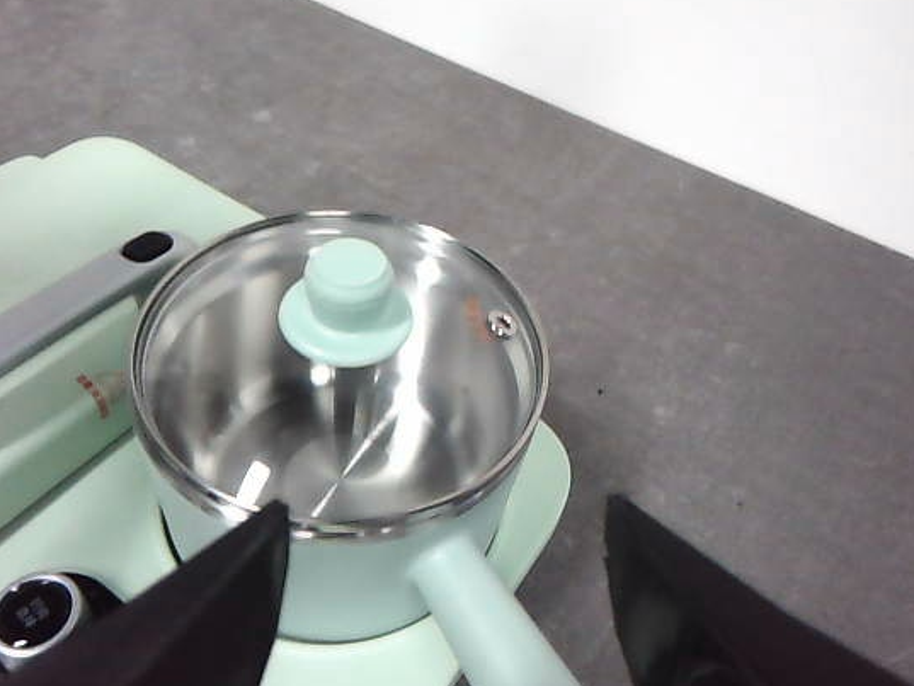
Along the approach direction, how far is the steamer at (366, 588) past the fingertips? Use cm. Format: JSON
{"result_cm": 12.1}
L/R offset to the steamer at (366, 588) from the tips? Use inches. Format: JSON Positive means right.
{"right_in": -1.1}
